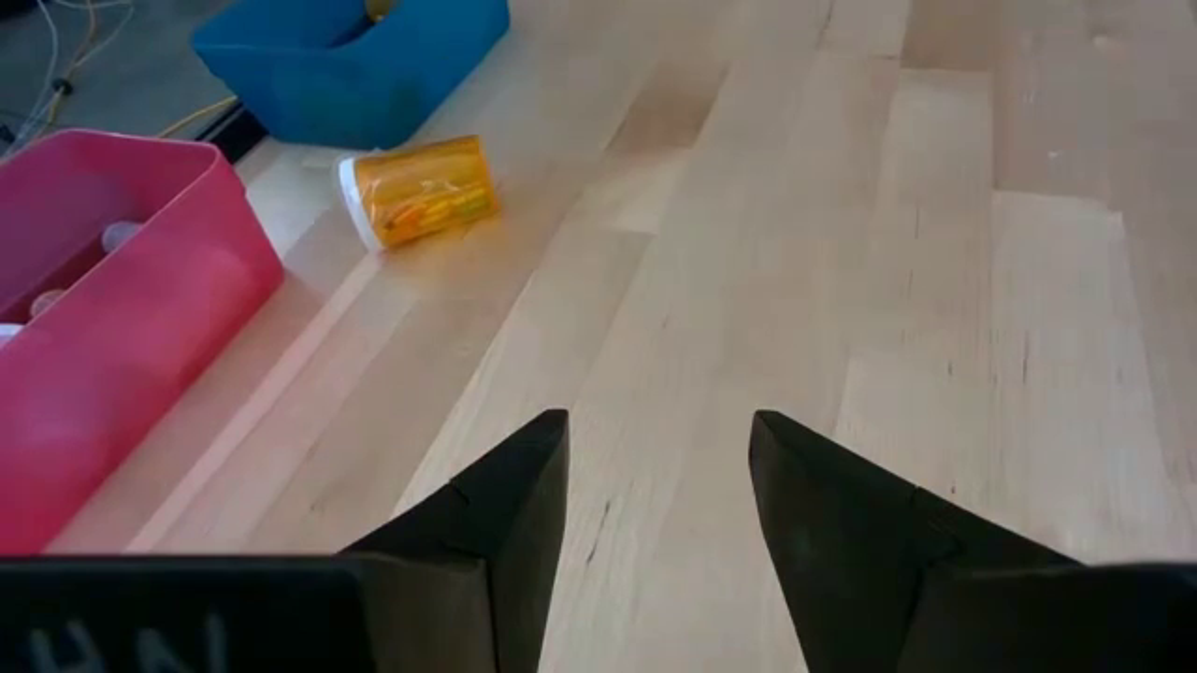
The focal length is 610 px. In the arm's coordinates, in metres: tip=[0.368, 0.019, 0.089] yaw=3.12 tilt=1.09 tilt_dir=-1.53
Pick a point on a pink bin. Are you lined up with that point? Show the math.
Pink bin: at (101, 361)
Where the gripper would land, going straight down: (676, 627)
Gap right in the picture ~ -0.214 m
Gap up in the picture ~ 0.091 m
Picture right, in the arm's axes = (cos(yaw), sin(yaw)) = (cos(3.12), sin(3.12)) = (-1.000, 0.022)
Picture up, in the arm's axes = (-sin(yaw), cos(yaw)) = (-0.022, -1.000)
Move = gap right * picture right + gap up * picture up = -0.214 * (-1.000, 0.022) + 0.091 * (-0.022, -1.000) = (0.212, -0.096) m
Target = tip + move = (0.368, 0.019) + (0.212, -0.096) = (0.580, -0.077) m
Distance to move = sqrt(0.212**2 + (-0.096)**2) = 0.233 m
Lined up (within 0.02 m)? 0.233 >= 0.02, so no
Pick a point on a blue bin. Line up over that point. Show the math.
Blue bin: at (339, 77)
Where the gripper would land, going straight down: (676, 627)
Gap right in the picture ~ -0.163 m
Gap up in the picture ~ 0.274 m
Picture right, in the arm's axes = (cos(yaw), sin(yaw)) = (cos(3.12), sin(3.12)) = (-1.000, 0.022)
Picture up, in the arm's axes = (-sin(yaw), cos(yaw)) = (-0.022, -1.000)
Move = gap right * picture right + gap up * picture up = -0.163 * (-1.000, 0.022) + 0.274 * (-0.022, -1.000) = (0.157, -0.278) m
Target = tip + move = (0.368, 0.019) + (0.157, -0.278) = (0.525, -0.259) m
Distance to move = sqrt(0.157**2 + (-0.278)**2) = 0.319 m
Lined up to begin with (within 0.02 m)? 0.319 >= 0.02, so no
